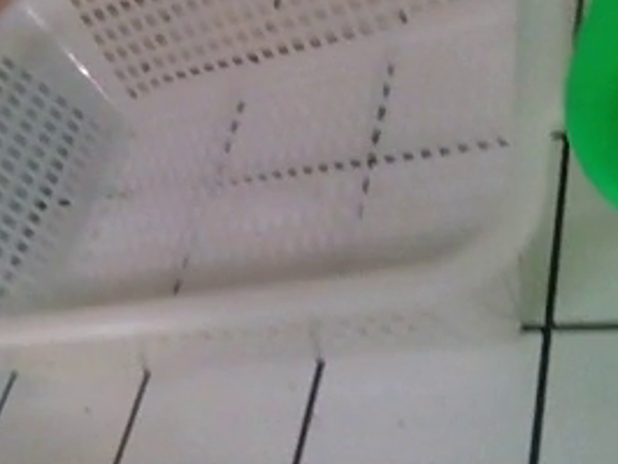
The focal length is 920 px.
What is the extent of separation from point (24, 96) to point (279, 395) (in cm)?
25.9

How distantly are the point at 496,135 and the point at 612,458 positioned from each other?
16.5 cm

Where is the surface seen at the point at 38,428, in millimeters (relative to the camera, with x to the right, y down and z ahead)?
(-145, 105, 480)

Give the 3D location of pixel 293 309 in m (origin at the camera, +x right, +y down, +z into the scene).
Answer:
(-0.006, 0.025, 0.303)

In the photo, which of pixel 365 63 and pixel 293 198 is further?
pixel 365 63

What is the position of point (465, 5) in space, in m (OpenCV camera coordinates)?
(0.081, -0.119, 0.487)

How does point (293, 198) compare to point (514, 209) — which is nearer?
point (514, 209)

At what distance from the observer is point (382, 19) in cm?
50.9

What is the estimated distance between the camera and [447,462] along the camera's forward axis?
14.34 inches

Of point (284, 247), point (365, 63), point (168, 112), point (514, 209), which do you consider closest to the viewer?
point (514, 209)

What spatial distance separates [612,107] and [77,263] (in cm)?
33.5

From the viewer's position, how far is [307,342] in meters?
0.381

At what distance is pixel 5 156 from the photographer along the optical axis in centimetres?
52.8

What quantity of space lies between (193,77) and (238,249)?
0.470ft

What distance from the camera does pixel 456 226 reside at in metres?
0.424

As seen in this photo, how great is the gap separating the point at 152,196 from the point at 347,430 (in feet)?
0.702

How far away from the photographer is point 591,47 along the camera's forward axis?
1.043 ft

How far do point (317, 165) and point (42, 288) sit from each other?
17.6 centimetres

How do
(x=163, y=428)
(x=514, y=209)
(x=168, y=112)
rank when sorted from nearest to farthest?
(x=514, y=209), (x=163, y=428), (x=168, y=112)

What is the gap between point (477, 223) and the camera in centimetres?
41.9

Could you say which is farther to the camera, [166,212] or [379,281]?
[166,212]

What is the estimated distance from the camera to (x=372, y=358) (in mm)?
407

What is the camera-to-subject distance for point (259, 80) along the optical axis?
21.86 inches
